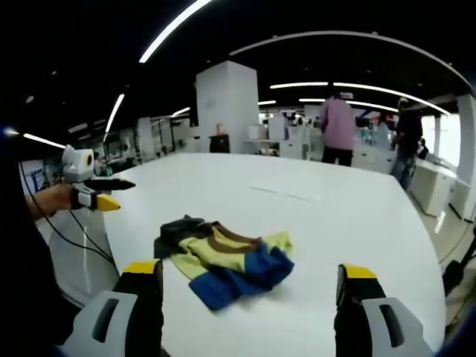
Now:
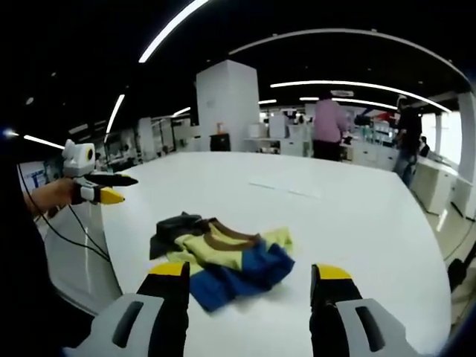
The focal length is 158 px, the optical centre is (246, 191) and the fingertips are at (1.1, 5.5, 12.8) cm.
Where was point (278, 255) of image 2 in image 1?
[279, 258]
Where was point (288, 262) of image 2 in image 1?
[288, 264]
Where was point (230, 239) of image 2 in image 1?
[233, 243]
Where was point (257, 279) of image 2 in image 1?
[261, 281]
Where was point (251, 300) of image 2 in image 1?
[253, 299]
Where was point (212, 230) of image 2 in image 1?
[215, 234]
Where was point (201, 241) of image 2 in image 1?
[205, 244]
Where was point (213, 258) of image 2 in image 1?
[217, 260]
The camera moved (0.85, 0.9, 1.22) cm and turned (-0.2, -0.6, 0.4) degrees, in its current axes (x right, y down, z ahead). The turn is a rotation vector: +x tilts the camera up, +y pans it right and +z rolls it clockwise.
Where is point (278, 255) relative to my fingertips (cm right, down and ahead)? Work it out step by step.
Match in image 1: (279, 258)
Lens distortion: small
Without the rotation = (279, 258) rotated by (0.2, 0.6, -0.4) degrees = (281, 257)
Shift in x = 281 - 278 = 3 px, too small to triangulate
Depth ≈ 21.7 cm
Right of the camera ≈ 4.8 cm
Down from the camera ≈ 9.6 cm
Offset = (right, down, depth) - fingertips = (4.8, 9.6, 21.7) - (1.1, 5.5, 12.8) = (3.7, 4.1, 8.9) cm
If I closed now, would that point be between the fingertips? no
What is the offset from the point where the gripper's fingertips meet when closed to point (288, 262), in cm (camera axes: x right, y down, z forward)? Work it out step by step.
Match in image 1: (288, 264)
Lens distortion: small
Without the rotation = (288, 264) rotated by (0.2, 0.6, -0.4) degrees = (290, 263)
Shift in x = 290 - 288 = 2 px, too small to triangulate
Depth ≈ 20.2 cm
Right of the camera ≈ 5.9 cm
Down from the camera ≈ 10.1 cm
Offset = (right, down, depth) - fingertips = (5.9, 10.1, 20.2) - (1.1, 5.5, 12.8) = (4.8, 4.6, 7.4) cm
If I closed now, would that point be between the fingertips? no
